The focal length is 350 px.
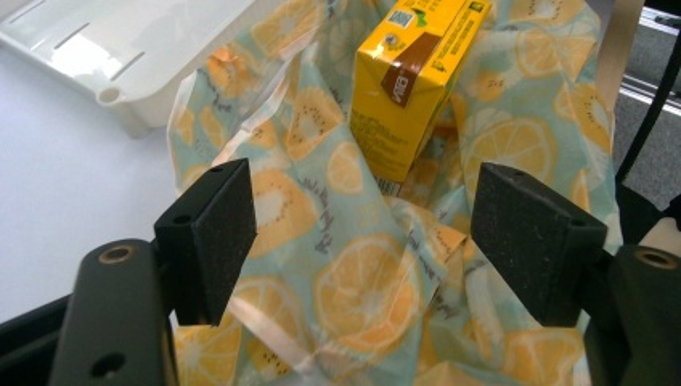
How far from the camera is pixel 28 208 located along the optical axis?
224mm

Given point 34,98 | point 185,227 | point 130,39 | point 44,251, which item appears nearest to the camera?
point 185,227

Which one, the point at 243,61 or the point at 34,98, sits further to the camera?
the point at 34,98

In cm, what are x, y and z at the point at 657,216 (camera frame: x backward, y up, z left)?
(-35.1, -2.4, -32.5)

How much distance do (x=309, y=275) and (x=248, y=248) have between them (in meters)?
0.037

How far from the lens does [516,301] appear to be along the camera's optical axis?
13.6 cm

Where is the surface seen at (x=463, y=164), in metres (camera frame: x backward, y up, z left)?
(-0.199, 0.016, -0.071)

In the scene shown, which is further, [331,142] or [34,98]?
[34,98]

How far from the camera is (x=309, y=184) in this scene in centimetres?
17.7

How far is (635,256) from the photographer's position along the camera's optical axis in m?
0.067

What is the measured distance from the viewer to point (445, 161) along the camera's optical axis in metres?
0.232

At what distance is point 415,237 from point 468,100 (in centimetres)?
11.9

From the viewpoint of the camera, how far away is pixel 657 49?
4.324 feet

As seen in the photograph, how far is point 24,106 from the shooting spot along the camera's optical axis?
0.260 metres

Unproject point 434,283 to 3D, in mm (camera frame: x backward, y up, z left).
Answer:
(-130, -34, -36)

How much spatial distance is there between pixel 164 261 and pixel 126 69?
26.2 centimetres

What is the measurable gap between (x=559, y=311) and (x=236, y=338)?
0.398 ft

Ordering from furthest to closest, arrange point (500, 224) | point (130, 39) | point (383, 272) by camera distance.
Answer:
point (130, 39), point (383, 272), point (500, 224)

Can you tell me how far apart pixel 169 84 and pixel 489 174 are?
0.688ft

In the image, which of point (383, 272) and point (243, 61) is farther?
point (243, 61)

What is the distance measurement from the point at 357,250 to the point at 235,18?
0.206m

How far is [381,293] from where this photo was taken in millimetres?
136

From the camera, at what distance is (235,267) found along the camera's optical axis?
9.3 centimetres
